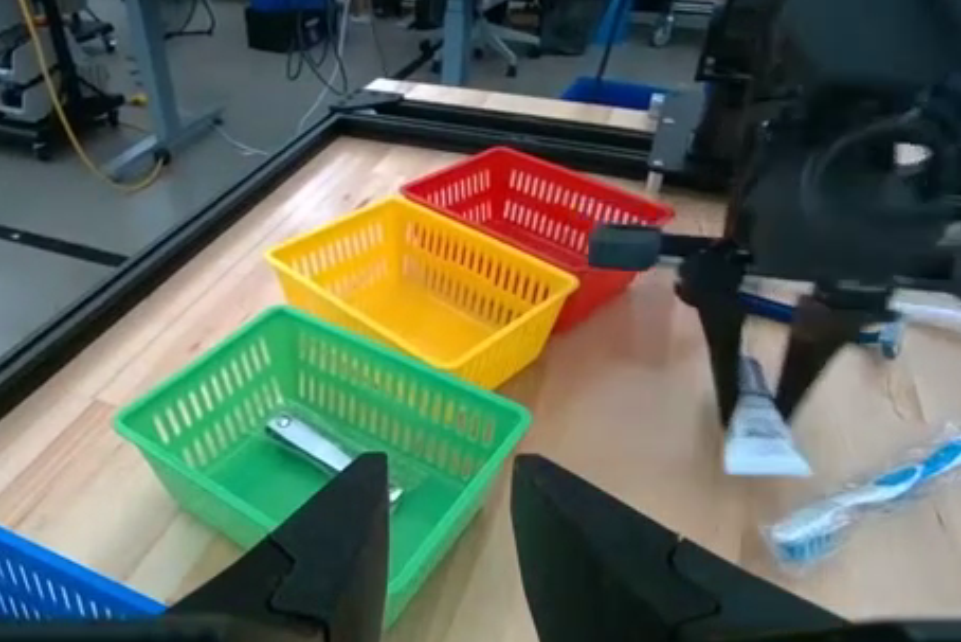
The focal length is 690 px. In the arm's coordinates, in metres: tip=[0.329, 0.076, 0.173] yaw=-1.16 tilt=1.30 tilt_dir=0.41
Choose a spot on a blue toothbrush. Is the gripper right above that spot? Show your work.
Blue toothbrush: pixel (883, 492)
Going straight down, the gripper lands: below the image
Gap right in the image: about 0.230 m
Gap up in the image: about 0.156 m
Image right, in the arm's axes = (cos(yaw), sin(yaw)) = (cos(-1.16), sin(-1.16)) = (0.399, -0.917)
Image up, in the arm's axes = (-sin(yaw), cos(yaw)) = (0.917, 0.399)
Move = gap right * image right + gap up * image up = 0.230 * (0.399, -0.917) + 0.156 * (0.917, 0.399) = (0.235, -0.149) m
New position = tip + move = (0.329, 0.076) + (0.235, -0.149) = (0.564, -0.073) m
Length of the move = sqrt(0.235^2 + (-0.149)^2) = 0.278 m
Lined up (within 0.02 m)? 0.278 >= 0.02, so no
